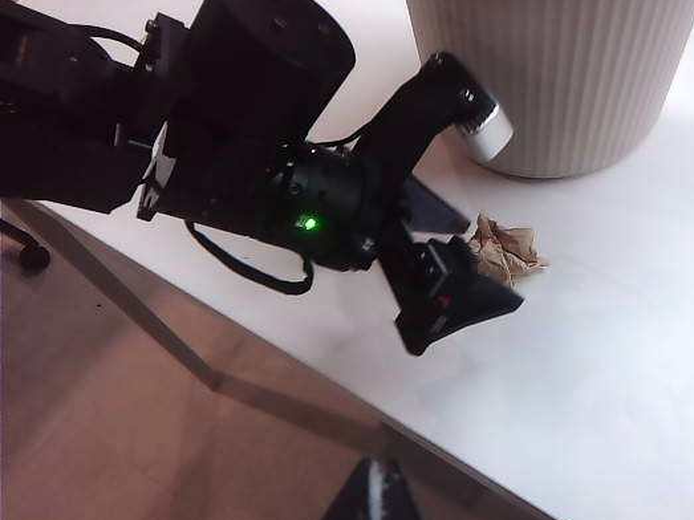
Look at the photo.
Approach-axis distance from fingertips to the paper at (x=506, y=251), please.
11.0 in
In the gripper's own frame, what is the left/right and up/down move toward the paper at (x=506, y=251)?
2.1 in right and 5.7 in down
